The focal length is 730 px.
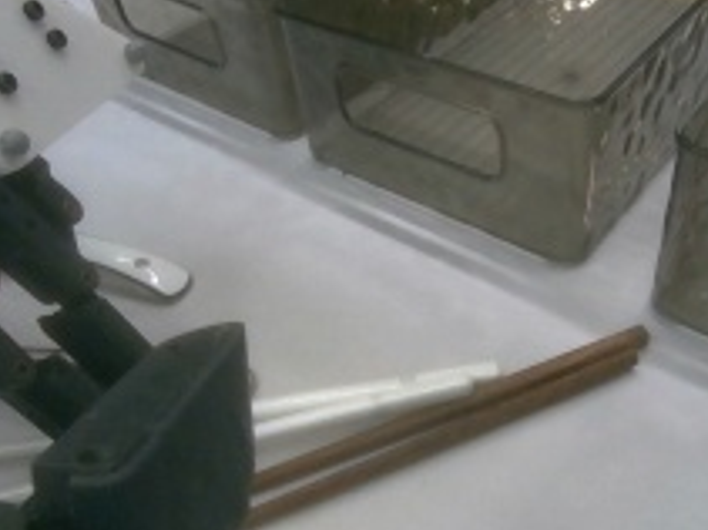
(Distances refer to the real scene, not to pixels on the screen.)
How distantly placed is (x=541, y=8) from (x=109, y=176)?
26.9 centimetres

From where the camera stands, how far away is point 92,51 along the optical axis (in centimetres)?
18.5

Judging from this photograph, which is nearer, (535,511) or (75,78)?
(75,78)

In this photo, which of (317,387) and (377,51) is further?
(377,51)

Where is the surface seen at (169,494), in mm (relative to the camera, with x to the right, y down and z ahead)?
(-18, 23, 74)

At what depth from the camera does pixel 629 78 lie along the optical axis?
0.824 ft

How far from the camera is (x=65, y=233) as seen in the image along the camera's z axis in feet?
0.780

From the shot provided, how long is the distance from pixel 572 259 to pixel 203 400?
9.08 inches

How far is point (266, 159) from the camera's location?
37.5 cm

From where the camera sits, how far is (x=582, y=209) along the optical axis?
0.885 ft

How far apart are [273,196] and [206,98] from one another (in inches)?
3.61

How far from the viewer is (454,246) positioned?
1.012 ft

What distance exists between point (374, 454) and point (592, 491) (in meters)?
0.072

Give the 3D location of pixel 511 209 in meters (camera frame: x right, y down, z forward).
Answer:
(0.064, -0.022, 0.290)

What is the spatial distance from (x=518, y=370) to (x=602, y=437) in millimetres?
39

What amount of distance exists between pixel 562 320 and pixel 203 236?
0.165 m

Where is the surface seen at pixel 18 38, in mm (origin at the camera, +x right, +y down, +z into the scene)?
(-73, -50, 174)

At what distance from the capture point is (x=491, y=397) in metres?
0.244

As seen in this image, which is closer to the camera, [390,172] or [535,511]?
[535,511]

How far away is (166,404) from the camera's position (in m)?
0.079

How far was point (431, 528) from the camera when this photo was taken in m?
0.219

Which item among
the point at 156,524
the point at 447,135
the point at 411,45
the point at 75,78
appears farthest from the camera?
the point at 411,45

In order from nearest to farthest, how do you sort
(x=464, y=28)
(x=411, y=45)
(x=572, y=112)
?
(x=572, y=112), (x=411, y=45), (x=464, y=28)
